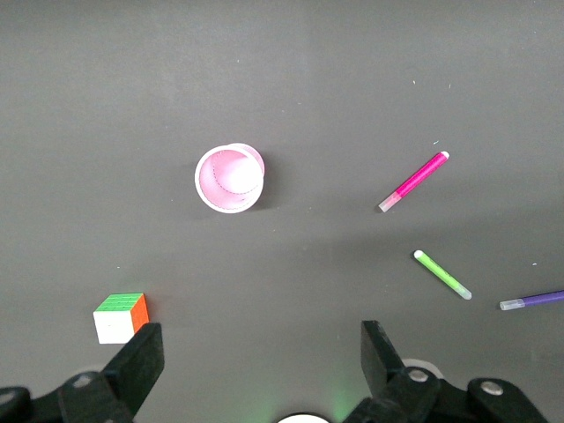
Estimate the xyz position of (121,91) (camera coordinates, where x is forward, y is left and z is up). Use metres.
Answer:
(0.512, 0.247, 0.187)

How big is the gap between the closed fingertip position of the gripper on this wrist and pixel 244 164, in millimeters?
404

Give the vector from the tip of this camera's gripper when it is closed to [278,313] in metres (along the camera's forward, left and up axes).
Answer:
(0.451, 0.002, -0.114)

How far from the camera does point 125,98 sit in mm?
514

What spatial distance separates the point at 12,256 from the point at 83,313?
15.1cm

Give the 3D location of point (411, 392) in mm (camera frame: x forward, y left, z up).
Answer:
(97, -36, -51)

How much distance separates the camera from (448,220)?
57.0 cm

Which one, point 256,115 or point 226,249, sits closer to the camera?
point 256,115

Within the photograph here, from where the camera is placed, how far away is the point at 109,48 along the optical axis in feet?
1.626

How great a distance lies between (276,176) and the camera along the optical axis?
548 millimetres

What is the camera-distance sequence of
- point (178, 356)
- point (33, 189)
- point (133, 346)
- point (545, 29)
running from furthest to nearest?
point (178, 356) → point (33, 189) → point (545, 29) → point (133, 346)

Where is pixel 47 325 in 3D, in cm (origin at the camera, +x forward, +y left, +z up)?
(62.1, 43.6, -20.2)

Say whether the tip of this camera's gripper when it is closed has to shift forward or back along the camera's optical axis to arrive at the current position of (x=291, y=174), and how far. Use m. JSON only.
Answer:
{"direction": "forward", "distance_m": 0.383}

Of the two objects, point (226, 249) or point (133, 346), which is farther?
point (226, 249)

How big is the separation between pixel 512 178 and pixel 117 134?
63.5 cm

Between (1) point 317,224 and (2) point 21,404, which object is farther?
(1) point 317,224

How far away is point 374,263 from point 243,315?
251 millimetres

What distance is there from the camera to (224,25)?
1.600 ft

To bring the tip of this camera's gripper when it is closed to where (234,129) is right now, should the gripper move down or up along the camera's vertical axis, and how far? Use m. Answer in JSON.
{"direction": "up", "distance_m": 0.195}

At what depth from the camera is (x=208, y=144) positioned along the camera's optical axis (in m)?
0.534

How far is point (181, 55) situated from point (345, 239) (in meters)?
0.384

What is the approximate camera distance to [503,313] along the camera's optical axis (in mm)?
617

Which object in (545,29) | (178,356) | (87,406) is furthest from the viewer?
(178,356)

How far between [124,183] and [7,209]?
0.205 metres

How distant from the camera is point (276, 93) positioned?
0.514 metres

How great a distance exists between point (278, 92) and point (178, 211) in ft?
0.814

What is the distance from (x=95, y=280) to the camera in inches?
23.52
